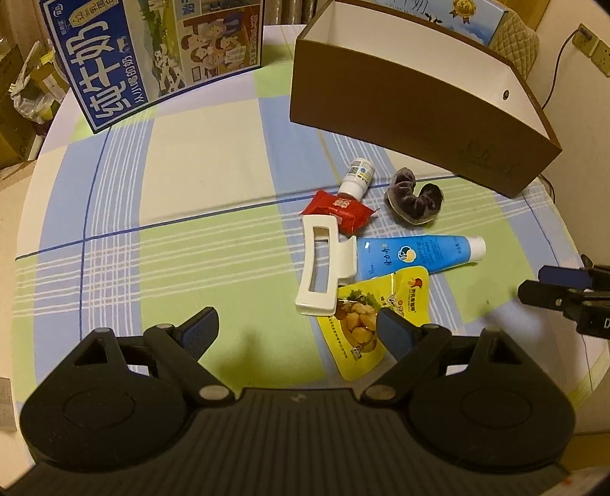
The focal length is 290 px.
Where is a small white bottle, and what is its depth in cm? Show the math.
Position in the image: (357, 181)
Opposite edges: (345, 174), (368, 185)
Apparent size = √((368 − 345)² + (185 − 174)²) = 25 px
True size ≈ 2.6 cm
Depth = focal length × true size / apparent size = 290 × 2.6 / 25 = 30.2 cm
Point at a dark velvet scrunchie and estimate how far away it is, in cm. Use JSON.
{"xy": [420, 209], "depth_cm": 25.9}
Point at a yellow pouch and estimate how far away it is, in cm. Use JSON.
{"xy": [350, 334], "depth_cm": 21.5}
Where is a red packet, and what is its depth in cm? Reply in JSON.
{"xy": [352, 214], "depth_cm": 25.2}
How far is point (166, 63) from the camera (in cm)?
28.4
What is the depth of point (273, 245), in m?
0.263
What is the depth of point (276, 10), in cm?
98.4
